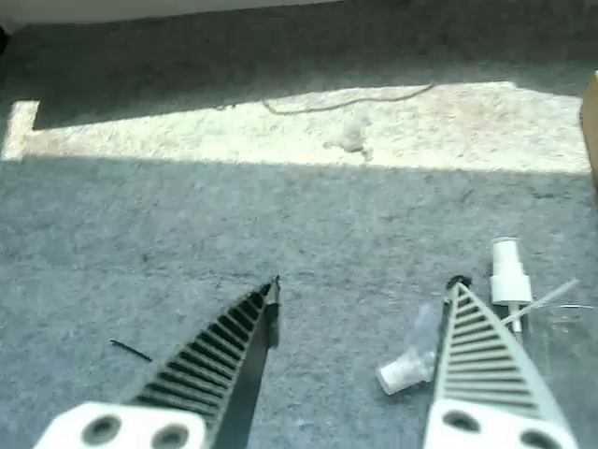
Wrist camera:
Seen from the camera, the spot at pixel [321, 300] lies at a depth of 28.9 cm.
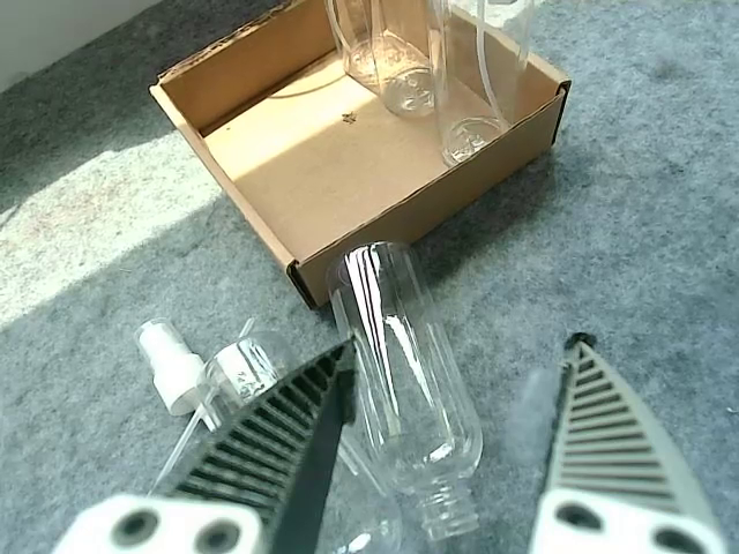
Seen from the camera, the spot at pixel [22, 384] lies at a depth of 25.1 cm.
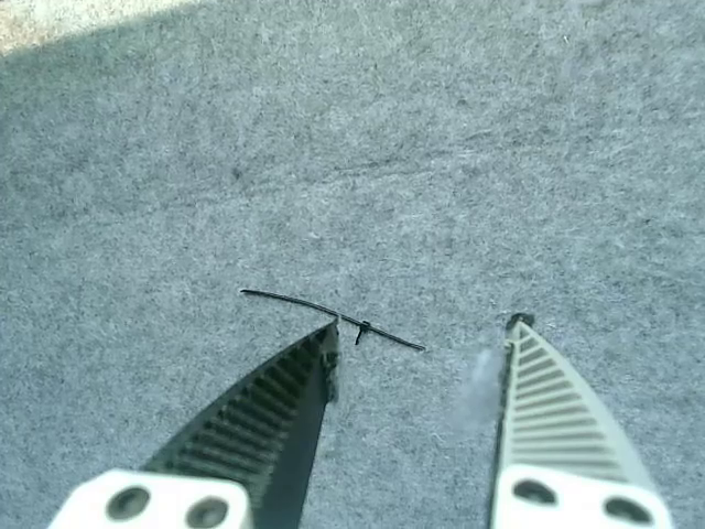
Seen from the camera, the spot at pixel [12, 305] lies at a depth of 34.2 cm.
